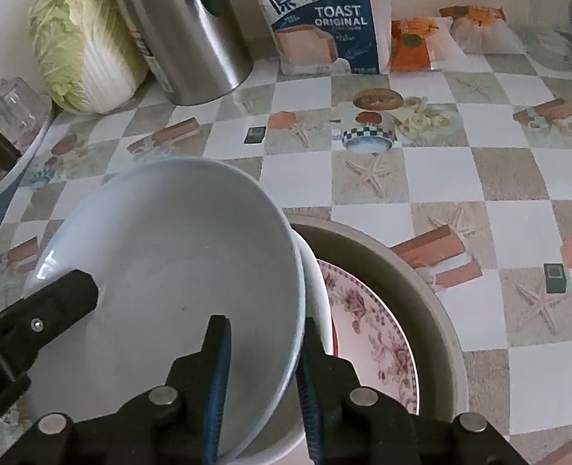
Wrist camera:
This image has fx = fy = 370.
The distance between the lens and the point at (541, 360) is 201mm.
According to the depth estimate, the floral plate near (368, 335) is 206mm from the camera.
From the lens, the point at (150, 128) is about 424mm away.
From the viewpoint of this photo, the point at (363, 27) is 328mm away.
